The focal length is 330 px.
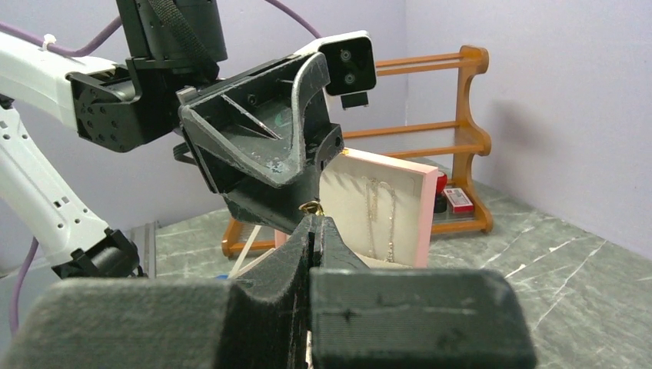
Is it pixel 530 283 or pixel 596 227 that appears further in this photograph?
pixel 596 227

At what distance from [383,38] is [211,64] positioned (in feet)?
2.33

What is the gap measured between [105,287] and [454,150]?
58.6cm

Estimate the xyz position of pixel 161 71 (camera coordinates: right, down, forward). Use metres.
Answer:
(-0.133, -0.087, 0.259)

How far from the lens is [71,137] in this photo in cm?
63.8

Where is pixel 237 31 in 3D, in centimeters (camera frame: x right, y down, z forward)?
(-20.0, -32.0, 69.9)

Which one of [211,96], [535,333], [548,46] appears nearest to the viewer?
[211,96]

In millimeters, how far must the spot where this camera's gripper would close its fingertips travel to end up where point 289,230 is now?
20

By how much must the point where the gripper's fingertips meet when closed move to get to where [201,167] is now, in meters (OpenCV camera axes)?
(-0.071, -0.028, 0.046)

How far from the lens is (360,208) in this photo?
401mm

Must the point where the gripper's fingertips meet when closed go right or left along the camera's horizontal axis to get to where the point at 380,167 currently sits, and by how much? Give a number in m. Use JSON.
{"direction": "right", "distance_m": 0.057}

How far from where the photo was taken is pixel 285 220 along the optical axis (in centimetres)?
16.6

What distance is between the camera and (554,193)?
2.060 feet

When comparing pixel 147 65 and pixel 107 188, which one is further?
pixel 107 188

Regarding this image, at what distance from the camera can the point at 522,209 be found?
662mm

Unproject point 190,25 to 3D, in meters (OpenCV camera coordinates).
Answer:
(-0.098, -0.109, 0.230)

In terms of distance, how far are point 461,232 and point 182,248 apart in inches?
21.45

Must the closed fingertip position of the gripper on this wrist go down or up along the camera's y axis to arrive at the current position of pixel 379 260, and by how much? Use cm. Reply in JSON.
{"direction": "down", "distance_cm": 7.2}

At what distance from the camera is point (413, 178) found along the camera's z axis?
33.2 cm

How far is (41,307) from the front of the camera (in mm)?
33

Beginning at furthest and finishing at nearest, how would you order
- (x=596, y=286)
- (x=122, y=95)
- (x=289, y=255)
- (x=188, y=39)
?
(x=596, y=286), (x=122, y=95), (x=188, y=39), (x=289, y=255)

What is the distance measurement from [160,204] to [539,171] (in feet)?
2.65

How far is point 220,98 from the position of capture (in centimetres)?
18.1

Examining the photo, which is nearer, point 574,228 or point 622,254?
point 622,254

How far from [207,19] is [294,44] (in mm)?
559

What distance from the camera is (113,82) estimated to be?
0.895 feet

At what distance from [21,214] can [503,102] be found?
0.80 metres
